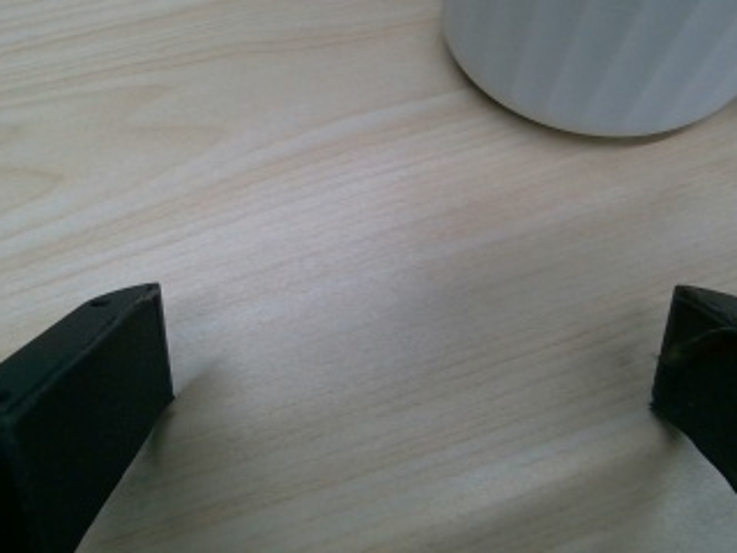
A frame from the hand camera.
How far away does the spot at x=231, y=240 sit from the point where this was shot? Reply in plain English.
I'd say 4.6 inches.
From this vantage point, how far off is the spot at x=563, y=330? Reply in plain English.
Maybe 4.1 inches.
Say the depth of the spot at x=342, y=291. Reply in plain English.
4.3 inches from the camera.
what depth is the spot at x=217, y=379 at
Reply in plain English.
Roughly 4.0 inches.
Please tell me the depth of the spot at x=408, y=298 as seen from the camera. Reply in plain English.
Roughly 4.3 inches from the viewpoint.
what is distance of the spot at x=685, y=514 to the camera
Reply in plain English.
The depth is 3.5 inches.
